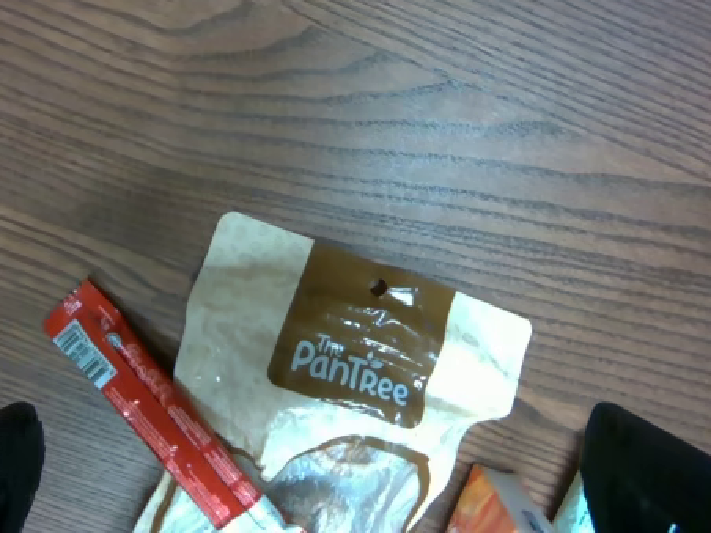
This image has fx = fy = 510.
### What is the depth gap between the gripper fingertips and the Pantree pouch, along the approach direction only?
A: 106 millimeters B: 198 millimeters
A

### Are the gripper and the Pantree pouch aligned to within 30 millimeters?
A: No B: Yes
A

